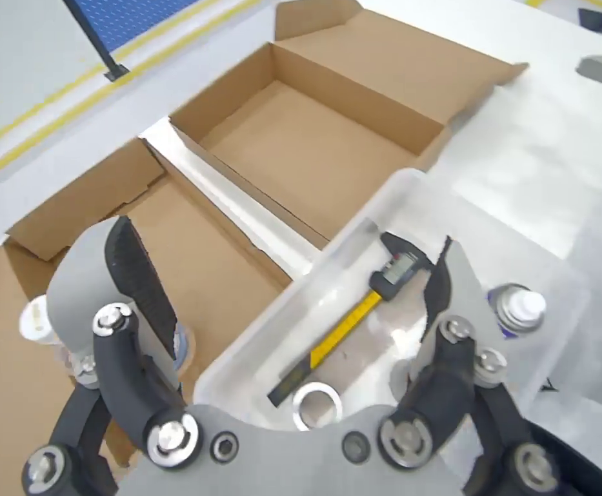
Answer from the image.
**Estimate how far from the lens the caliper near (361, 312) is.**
The depth is 34.7 cm.

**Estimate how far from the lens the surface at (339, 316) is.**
The depth is 35.7 cm.

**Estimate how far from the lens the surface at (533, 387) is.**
The depth is 23.1 cm.

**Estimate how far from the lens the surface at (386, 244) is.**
The depth is 37.8 cm.

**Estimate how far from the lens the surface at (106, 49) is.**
The depth is 181.2 cm.

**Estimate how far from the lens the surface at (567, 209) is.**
The depth is 38.4 cm.

